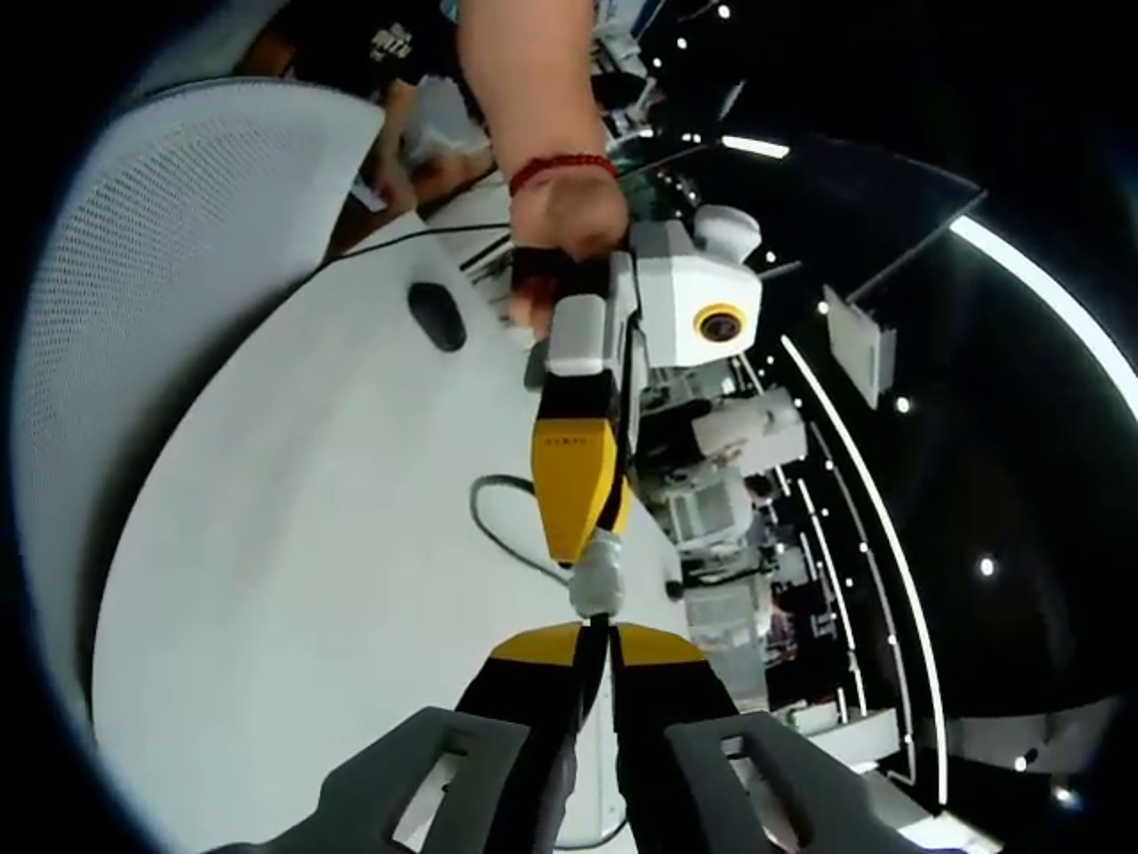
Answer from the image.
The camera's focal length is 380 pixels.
The gland is roughly 16 millimeters across.
